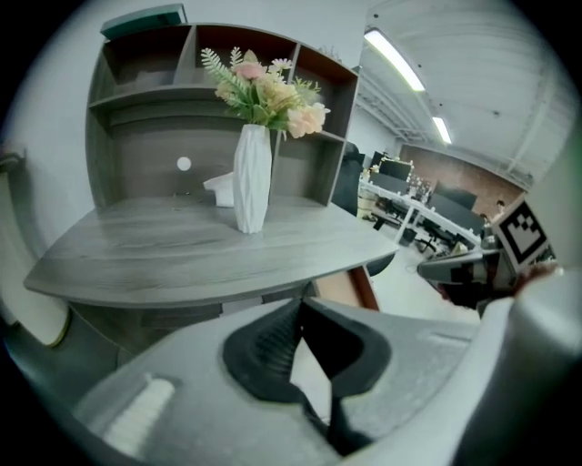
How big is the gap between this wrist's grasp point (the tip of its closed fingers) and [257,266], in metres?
0.123

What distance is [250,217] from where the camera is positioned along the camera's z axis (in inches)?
10.46

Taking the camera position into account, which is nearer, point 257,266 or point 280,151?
point 257,266

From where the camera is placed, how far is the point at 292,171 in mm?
554

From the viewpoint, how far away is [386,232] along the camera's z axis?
7.735ft

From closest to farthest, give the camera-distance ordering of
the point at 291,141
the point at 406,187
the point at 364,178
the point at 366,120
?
the point at 291,141, the point at 406,187, the point at 364,178, the point at 366,120

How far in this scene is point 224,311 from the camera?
501mm

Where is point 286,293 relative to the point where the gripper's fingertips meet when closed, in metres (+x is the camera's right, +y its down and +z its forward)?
(-0.032, 0.131, 0.282)

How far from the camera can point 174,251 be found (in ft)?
0.633

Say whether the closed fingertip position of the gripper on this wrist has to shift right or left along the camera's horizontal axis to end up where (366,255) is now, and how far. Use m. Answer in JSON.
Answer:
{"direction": "right", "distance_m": 0.158}

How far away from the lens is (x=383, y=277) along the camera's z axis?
4.166ft

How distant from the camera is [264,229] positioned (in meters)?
0.312

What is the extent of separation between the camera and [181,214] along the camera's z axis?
0.302 m

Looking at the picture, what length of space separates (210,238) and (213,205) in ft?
0.611

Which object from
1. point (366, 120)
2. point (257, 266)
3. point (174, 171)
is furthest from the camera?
point (366, 120)

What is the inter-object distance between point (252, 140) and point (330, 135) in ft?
1.107

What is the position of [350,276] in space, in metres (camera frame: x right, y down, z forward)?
(0.178, 0.141, 0.412)

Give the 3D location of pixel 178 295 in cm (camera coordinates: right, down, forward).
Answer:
(-14.9, 8.1, 13.6)

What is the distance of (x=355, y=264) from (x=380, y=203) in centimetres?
425.7

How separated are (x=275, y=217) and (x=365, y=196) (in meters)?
2.714

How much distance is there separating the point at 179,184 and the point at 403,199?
2.527 metres

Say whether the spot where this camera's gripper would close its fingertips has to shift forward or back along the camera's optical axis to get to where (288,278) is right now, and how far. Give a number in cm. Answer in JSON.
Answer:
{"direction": "forward", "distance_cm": 9.2}

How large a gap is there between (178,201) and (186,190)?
0.273 ft

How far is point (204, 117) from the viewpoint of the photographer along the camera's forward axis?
1.077 ft

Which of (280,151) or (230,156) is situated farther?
(280,151)

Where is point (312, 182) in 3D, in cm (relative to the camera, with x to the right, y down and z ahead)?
(8.1, -23.2, 61.5)

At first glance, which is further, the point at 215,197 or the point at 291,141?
the point at 291,141
